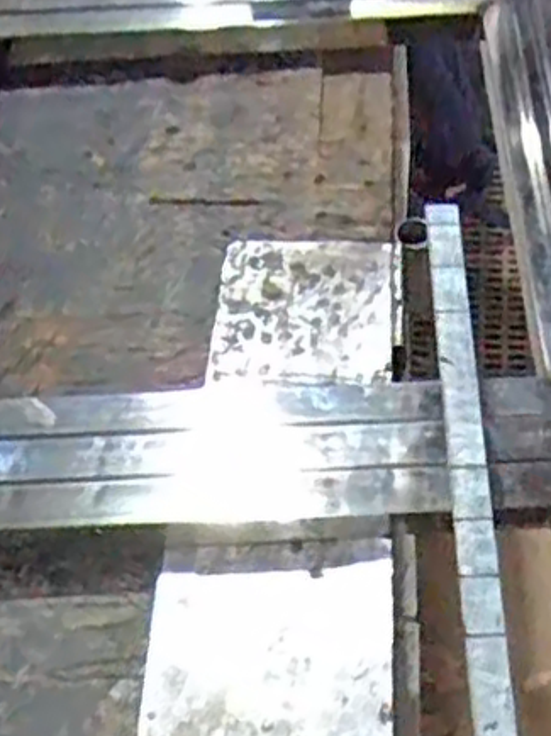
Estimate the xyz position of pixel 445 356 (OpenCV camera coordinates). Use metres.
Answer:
(0.074, -0.005, 0.437)

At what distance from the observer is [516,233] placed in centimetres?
56.6

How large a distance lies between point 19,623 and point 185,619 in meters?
0.080

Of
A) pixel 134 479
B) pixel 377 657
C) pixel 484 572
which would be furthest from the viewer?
pixel 134 479

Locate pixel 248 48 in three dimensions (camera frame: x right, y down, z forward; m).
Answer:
(-0.018, -0.223, 0.718)

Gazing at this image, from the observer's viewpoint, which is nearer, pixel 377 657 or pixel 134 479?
pixel 377 657

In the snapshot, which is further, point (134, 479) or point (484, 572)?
point (134, 479)

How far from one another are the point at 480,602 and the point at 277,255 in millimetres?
286

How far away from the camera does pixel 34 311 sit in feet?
1.994

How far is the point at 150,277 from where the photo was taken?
612 millimetres

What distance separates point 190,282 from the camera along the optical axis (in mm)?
604

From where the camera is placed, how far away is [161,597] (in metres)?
0.483

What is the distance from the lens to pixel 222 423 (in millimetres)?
521

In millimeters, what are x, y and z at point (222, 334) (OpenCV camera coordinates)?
(-29, -18, 575)

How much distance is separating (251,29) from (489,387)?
353 millimetres

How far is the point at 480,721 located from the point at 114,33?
21.72 inches

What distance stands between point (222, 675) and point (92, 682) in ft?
0.199

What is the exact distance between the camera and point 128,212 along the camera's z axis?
650mm

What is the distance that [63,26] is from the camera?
0.725 metres

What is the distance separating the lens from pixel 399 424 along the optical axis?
0.498 m

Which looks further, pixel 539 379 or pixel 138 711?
pixel 539 379

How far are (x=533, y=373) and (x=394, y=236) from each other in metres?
0.145

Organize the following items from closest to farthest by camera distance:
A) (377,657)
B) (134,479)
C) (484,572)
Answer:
(484,572)
(377,657)
(134,479)
